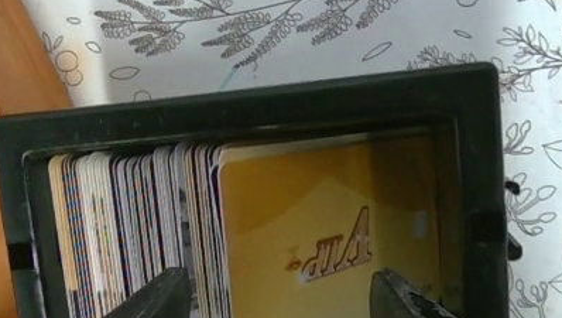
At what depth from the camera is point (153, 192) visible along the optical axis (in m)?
0.14

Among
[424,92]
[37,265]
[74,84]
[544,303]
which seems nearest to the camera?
[424,92]

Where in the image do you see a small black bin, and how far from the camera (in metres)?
(243,99), 0.138 metres

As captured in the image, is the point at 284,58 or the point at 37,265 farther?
the point at 284,58

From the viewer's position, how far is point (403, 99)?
0.13 m

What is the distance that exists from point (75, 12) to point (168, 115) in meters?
0.11

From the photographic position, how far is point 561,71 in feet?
0.65

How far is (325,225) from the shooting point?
0.505 ft

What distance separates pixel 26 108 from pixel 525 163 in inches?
6.45

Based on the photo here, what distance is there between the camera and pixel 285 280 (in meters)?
0.15

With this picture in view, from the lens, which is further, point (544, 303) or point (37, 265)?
point (544, 303)

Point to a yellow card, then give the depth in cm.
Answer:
[329, 256], 15.6 cm

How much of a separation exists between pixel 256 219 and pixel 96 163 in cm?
4.2

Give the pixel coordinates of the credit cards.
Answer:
[132, 242]

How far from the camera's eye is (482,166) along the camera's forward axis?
0.13 metres

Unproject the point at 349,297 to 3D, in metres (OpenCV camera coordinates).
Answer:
(0.018, 0.037, 0.161)

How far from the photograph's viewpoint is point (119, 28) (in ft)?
0.73

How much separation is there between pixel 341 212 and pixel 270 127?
3.2cm

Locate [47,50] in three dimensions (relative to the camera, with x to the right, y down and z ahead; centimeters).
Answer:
(-8.7, -4.0, 23.1)

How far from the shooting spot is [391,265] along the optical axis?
0.17m
